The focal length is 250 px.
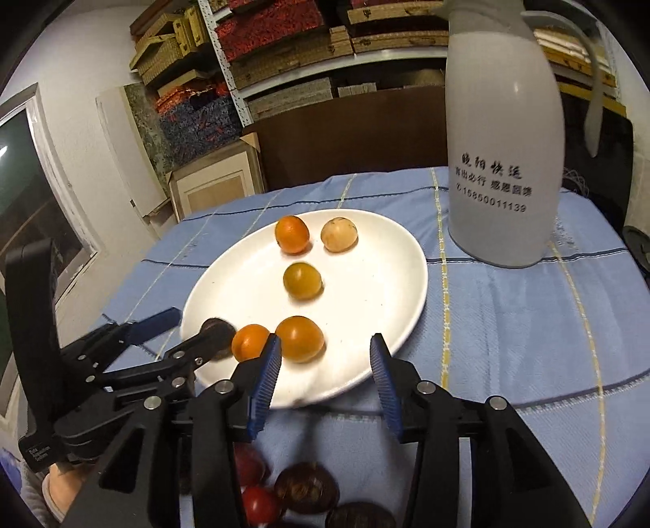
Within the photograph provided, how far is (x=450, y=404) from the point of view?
0.217 feet

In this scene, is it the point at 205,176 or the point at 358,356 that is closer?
the point at 358,356

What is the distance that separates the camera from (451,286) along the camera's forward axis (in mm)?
226

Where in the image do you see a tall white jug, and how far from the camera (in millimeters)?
[500,163], 160 millimeters

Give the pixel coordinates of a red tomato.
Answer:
[260, 504]

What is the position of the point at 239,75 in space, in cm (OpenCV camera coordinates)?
(-38.2, -88.4, 78.2)

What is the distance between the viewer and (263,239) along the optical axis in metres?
0.333

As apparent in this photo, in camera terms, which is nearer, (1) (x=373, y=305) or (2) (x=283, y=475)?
(2) (x=283, y=475)

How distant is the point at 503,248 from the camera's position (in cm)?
20.8

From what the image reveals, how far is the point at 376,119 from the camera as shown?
0.819 metres

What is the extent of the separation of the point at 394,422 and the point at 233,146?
3.986ft

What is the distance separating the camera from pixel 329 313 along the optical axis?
23.7cm

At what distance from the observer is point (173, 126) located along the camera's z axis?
1065 mm

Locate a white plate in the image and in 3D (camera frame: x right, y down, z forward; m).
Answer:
(366, 293), at (0.038, 0.016, 0.242)

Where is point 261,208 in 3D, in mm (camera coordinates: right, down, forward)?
(-131, -136, 476)

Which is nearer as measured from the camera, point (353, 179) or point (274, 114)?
point (353, 179)

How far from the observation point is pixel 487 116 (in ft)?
0.474

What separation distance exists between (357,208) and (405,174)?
13.6 cm

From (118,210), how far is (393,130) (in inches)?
54.69

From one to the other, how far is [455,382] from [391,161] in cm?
94.3
